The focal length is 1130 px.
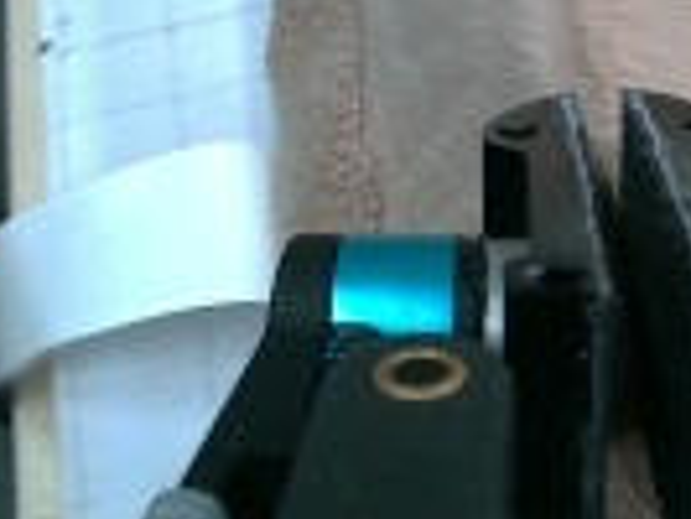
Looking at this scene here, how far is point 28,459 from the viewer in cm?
20.0

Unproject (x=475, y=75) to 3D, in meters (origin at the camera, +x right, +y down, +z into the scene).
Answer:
(0.018, -0.025, 0.152)

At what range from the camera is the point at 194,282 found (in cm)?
20.9

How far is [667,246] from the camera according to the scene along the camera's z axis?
0.09 meters

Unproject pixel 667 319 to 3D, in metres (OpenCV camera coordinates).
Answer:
(0.025, 0.005, 0.087)

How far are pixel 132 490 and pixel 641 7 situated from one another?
0.12 meters

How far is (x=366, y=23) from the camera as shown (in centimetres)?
16.7

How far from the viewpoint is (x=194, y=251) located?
0.698 feet

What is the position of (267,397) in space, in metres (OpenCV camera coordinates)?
(-0.005, 0.009, 0.080)

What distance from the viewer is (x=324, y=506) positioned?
0.06m

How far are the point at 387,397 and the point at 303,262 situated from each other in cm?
2.1

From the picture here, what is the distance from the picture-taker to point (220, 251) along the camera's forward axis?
0.21 m

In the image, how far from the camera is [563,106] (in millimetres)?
113

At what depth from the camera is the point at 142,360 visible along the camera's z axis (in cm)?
20.4

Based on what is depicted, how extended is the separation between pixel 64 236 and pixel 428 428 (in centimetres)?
16.2

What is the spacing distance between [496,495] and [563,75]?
9.9 cm

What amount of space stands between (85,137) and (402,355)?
6.57 inches
